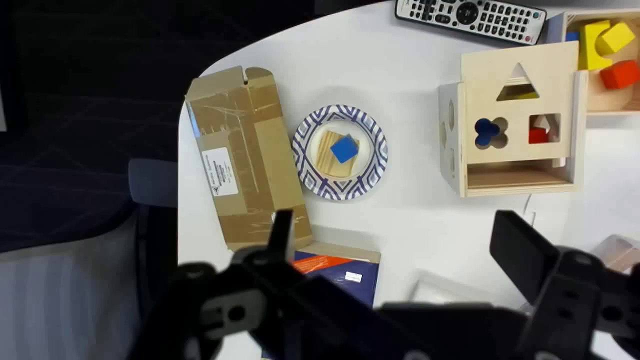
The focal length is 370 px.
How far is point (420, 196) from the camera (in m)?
0.603
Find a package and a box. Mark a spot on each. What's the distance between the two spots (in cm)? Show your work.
Package: at (250, 160), depth ≈ 55.0 cm
Box: at (518, 127), depth ≈ 43.7 cm
Gap in the image plane ≈ 34.3 cm
Depth gap = 55.0 − 43.7 = 11.3 cm
Total distance = √(gap in the image plane² + depth gap²) = √(34.3² + 11.3²) = 36.1 cm
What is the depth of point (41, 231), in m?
1.544
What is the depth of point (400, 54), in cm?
55.8
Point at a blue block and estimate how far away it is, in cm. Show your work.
Position in the image: (345, 148)
Opposite edges: (335, 156), (355, 142)
Size in pixels = √((355 − 335)² + (156 − 142)²) = 24 px
True size ≈ 3.8 cm
Depth = focal length × true size / size in pixels = 370 × 3.8 / 24 = 58.6 cm
